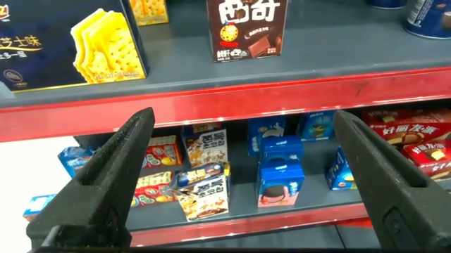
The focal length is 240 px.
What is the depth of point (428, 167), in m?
0.563
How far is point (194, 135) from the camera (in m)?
0.558
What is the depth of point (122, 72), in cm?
27.3
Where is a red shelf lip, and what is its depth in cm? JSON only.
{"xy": [79, 118], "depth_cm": 26.9}
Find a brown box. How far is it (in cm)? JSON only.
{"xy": [246, 20], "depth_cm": 27.0}
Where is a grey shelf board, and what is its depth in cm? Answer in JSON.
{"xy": [347, 38], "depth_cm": 34.5}
